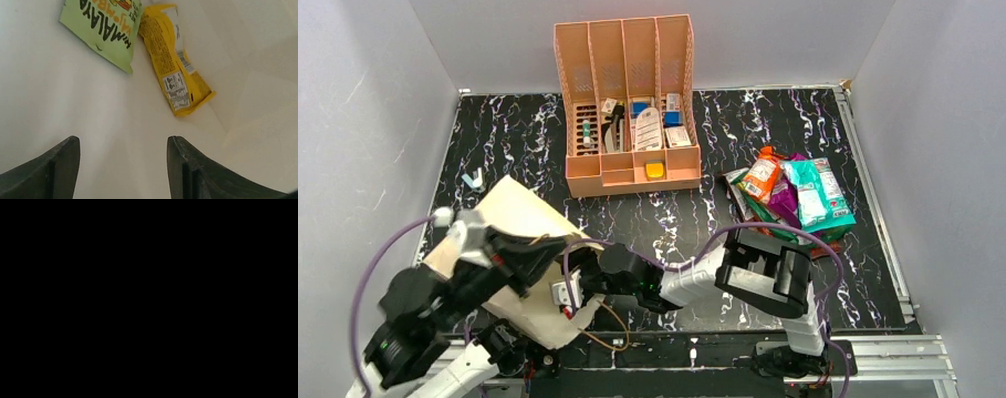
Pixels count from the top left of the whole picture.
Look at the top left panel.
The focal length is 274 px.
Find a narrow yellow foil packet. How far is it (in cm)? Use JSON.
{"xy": [174, 65], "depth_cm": 28.8}
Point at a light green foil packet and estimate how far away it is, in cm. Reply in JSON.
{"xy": [102, 19], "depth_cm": 24.5}
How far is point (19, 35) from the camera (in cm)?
19.4
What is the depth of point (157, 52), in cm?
28.7
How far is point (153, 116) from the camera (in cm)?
27.6
